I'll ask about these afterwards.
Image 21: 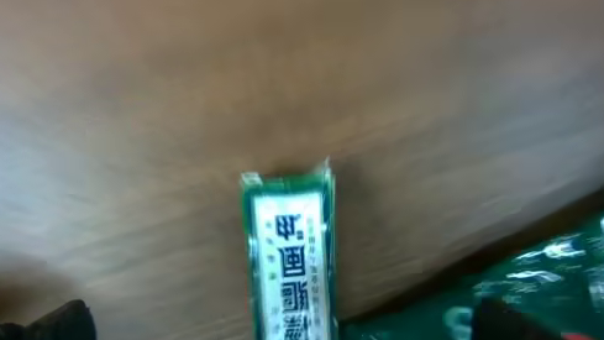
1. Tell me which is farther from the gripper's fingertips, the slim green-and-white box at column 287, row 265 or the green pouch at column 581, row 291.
the green pouch
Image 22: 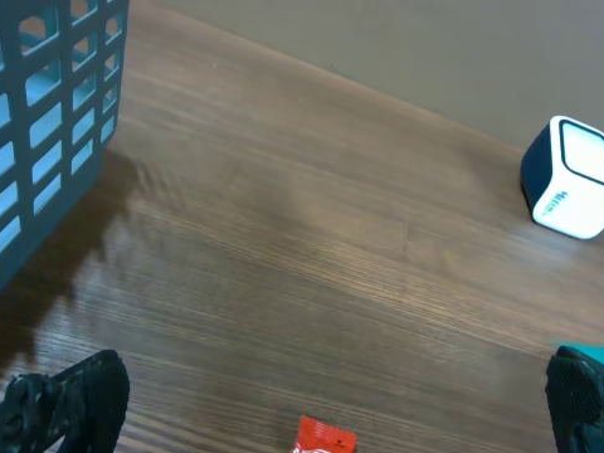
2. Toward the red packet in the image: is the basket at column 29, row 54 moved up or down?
down
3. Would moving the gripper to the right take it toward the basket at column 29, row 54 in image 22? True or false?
false
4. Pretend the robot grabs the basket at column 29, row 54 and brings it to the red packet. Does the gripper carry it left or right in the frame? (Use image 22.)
right
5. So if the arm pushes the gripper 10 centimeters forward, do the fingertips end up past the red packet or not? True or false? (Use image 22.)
true
